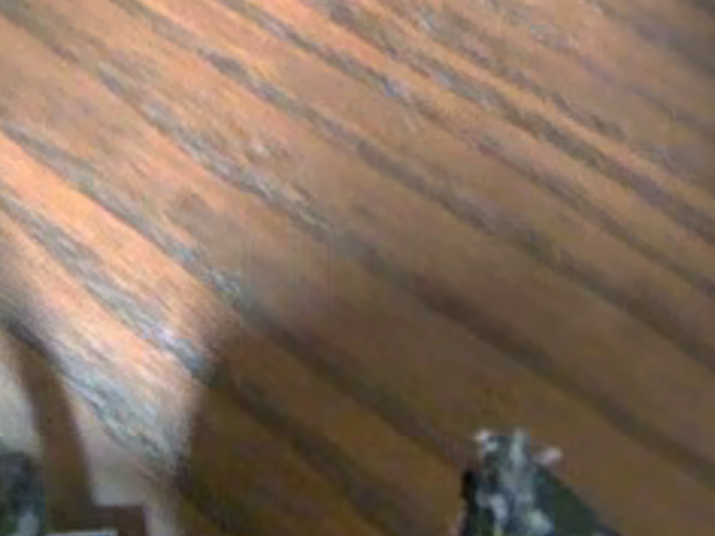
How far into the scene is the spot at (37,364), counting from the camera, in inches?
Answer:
I'd estimate 5.0in.
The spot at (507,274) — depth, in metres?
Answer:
Roughly 0.129m.
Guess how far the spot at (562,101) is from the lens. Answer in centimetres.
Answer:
13.1cm, roughly.
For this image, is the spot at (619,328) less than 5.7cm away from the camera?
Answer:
No.
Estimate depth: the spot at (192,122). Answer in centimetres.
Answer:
The depth is 13.0cm.
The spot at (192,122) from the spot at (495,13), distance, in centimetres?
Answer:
The distance is about 4.3cm.
